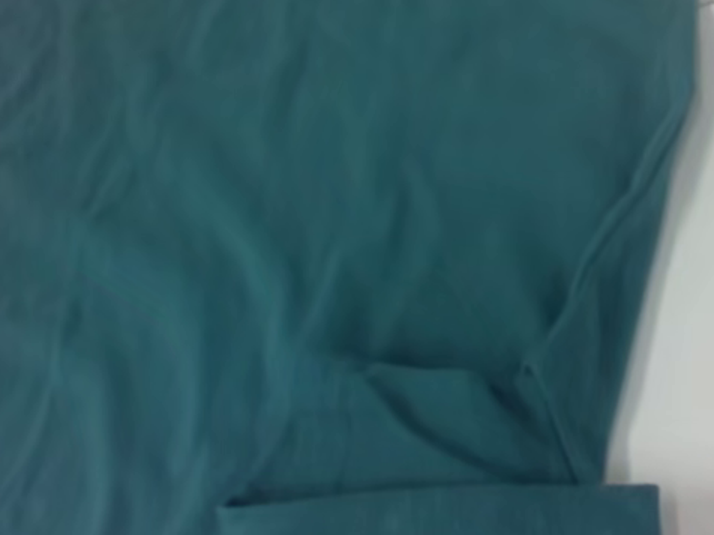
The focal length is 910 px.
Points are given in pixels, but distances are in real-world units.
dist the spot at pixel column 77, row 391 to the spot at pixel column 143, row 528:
7.4 cm
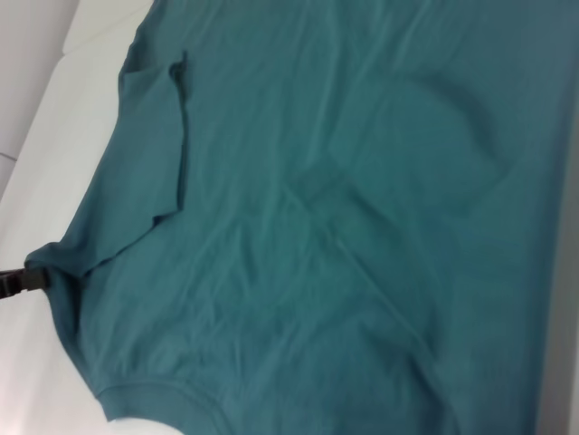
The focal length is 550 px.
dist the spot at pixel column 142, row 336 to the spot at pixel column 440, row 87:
26.7 cm
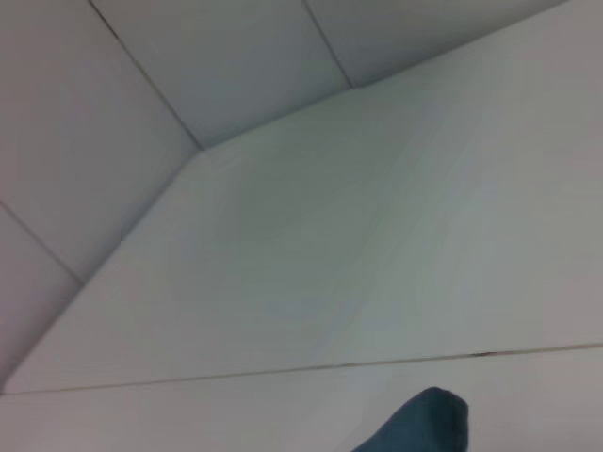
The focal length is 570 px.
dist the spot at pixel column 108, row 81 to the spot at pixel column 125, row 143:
11.7 cm
